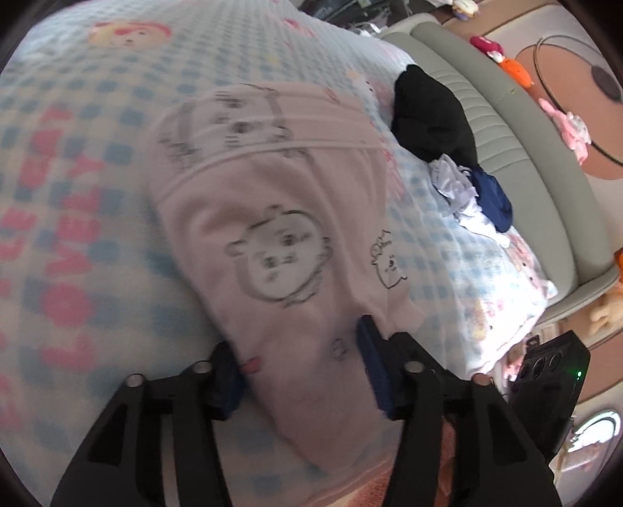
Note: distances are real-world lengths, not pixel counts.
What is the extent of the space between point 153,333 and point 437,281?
240 millimetres

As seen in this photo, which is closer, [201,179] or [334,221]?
[201,179]

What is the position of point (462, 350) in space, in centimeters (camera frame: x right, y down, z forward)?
(18.0, 10.5, 21.8)

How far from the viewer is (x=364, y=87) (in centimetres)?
42.5

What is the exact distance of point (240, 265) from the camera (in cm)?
9.2

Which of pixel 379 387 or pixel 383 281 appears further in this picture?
pixel 383 281

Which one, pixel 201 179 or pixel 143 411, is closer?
pixel 143 411

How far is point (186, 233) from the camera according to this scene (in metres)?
0.09

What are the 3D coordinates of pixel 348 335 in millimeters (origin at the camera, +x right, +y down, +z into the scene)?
(21, 37, 111)

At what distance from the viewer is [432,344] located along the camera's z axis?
185 mm

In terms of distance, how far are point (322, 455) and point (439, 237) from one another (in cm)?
29.7

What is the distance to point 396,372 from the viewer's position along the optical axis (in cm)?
7.6

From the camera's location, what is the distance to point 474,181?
0.32 metres

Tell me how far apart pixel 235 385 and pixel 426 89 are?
0.55 metres

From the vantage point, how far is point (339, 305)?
0.11 m

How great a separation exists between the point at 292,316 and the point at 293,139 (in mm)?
86

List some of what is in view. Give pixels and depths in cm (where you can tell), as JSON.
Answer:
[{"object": "blue-and-white checked fleece blanket", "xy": [97, 195]}, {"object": "crumpled black garment", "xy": [428, 117], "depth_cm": 36.8}]

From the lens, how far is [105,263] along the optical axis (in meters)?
0.07
